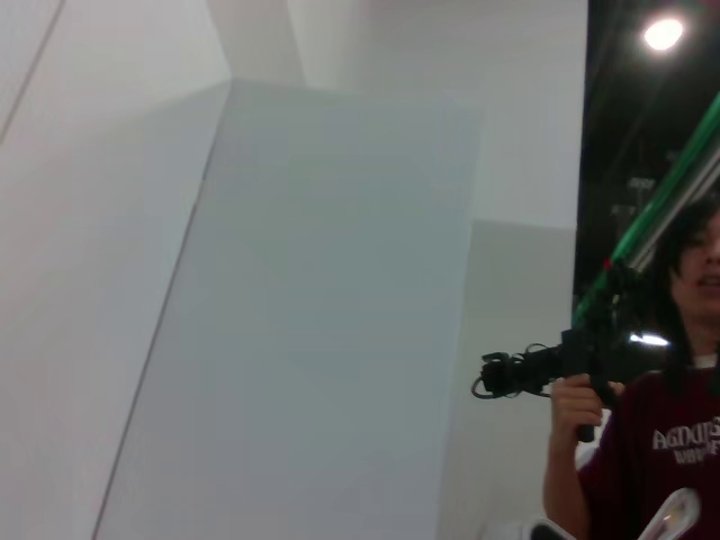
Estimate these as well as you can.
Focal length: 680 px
Operator: Which is further off, the dark red shirt or the point at x=523, y=503? If it isn't there, say 'can't see it'.
Robot: point at x=523, y=503
Operator: Would the point at x=299, y=293 be farther from the viewpoint than the point at x=476, y=272?
Robot: No.
Operator: How much distance separates the camera from the point at x=16, y=311? Give it in mm. Digits only.
Robot: 616
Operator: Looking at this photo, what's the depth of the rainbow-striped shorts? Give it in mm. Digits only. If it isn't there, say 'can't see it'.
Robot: can't see it
